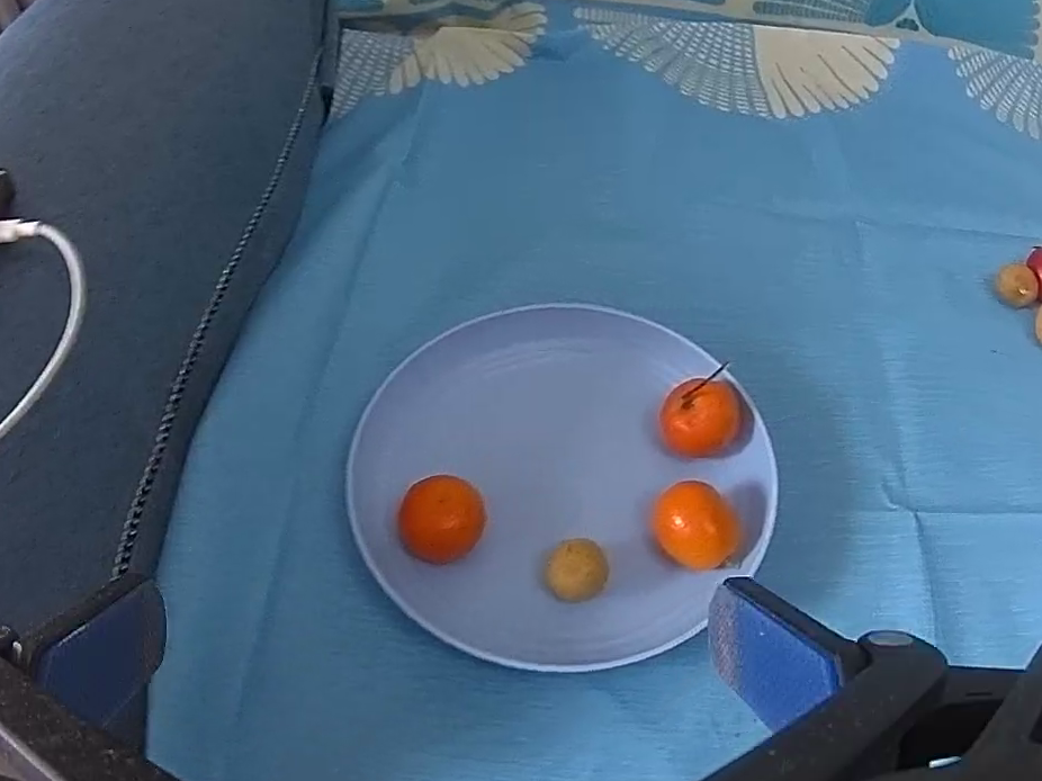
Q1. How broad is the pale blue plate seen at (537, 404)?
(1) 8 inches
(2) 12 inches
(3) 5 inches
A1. (1) 8 inches

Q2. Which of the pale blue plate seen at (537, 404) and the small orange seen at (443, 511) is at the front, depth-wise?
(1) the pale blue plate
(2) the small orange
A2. (2) the small orange

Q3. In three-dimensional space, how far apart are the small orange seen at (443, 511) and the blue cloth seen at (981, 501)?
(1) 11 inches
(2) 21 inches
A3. (1) 11 inches

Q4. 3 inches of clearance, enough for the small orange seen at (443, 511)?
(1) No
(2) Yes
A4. (2) Yes

